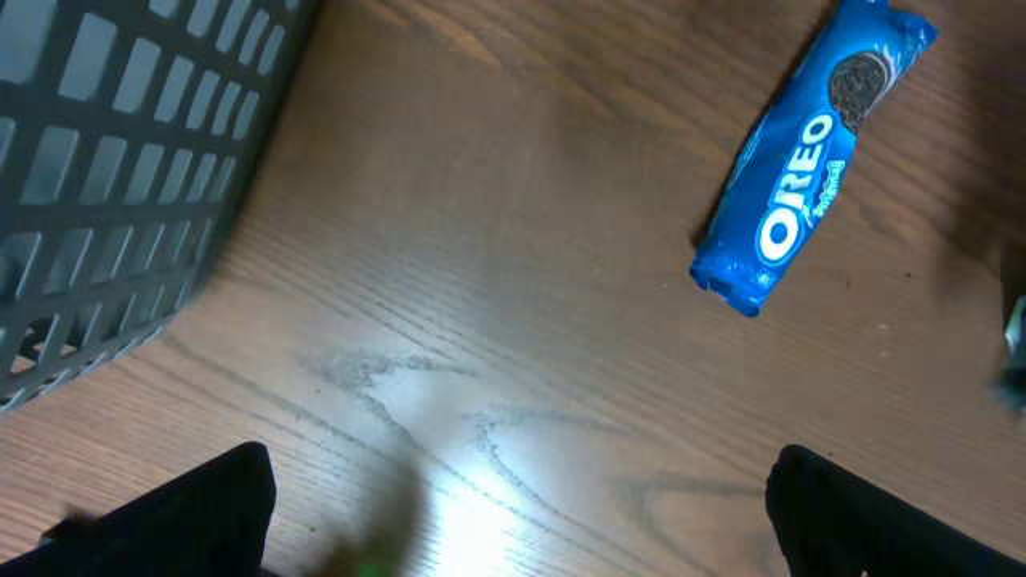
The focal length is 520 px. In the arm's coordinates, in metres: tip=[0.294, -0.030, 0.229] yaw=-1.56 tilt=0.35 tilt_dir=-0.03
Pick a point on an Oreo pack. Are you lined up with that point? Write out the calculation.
Oreo pack: pixel (792, 162)
Going straight down, the gripper lands at: (508, 303)
Offset right in the picture ≈ 0.159 m
Offset up in the picture ≈ 0.086 m
Picture right, in the arm's axes = (cos(yaw), sin(yaw)) = (cos(-1.56), sin(-1.56)) = (0.011, -1.000)
Picture up, in the arm's axes = (-sin(yaw), cos(yaw)) = (1.000, 0.011)
Move = offset right * picture right + offset up * picture up = 0.159 * (0.011, -1.000) + 0.086 * (1.000, 0.011) = (0.088, -0.158) m
Target = tip + move = (0.294, -0.030) + (0.088, -0.158) = (0.382, -0.188) m
Distance to move = sqrt(0.088^2 + (-0.158)^2) = 0.181 m
Lined up (within 0.02 m)? 0.181 >= 0.02, so no
